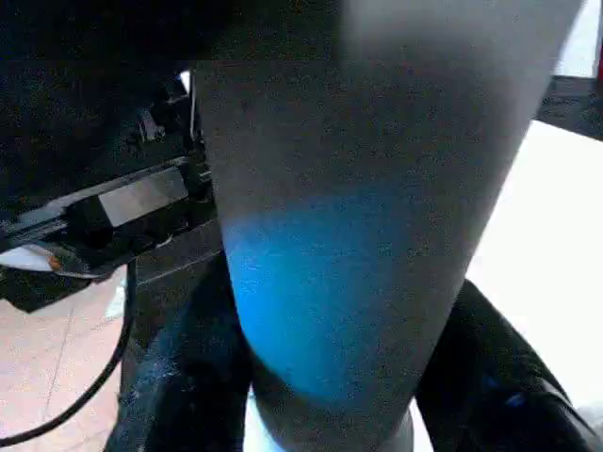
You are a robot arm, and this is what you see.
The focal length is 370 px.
(1) What's the z-distance of the leg at pixel 359,235 from the camera, in cm? Round it. Digits only.
Solution: 5
(2) Does point 220,322 appear closer to the camera than point 453,40 in this picture? Yes or no?
Solution: no
(3) Tell me the distance from the viewpoint to point 301,374. Report lengths in cm. Round it. Digits only.
Solution: 7
(4) I'd like the distance from the camera to point 440,24. Report lengths in cm. Round it. Digits only.
Solution: 3
(5) How far into the scene is point 315,330, counting from the camera, in cm? Round it. Digits only.
Solution: 6
(6) What is the distance between the camera and point 346,395, in cm? Round it. Digits only.
Solution: 7
(7) How much is the distance from point 315,330 to the leg at pixel 359,235, in cm? Round it. Digits only.
Solution: 2
